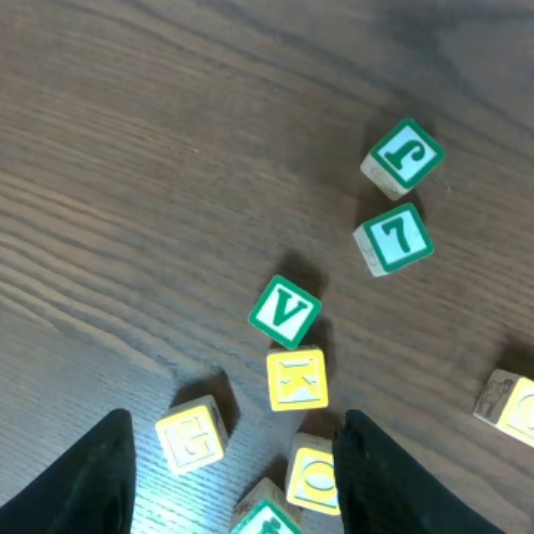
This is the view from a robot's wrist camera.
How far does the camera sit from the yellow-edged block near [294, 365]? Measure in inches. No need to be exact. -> The depth is 10 inches.
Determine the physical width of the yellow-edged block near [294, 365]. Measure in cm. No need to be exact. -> Somewhere near 3 centimetres.
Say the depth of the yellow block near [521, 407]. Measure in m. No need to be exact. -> 0.24 metres.
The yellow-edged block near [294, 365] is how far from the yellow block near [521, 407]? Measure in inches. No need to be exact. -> Roughly 5 inches in a straight line.
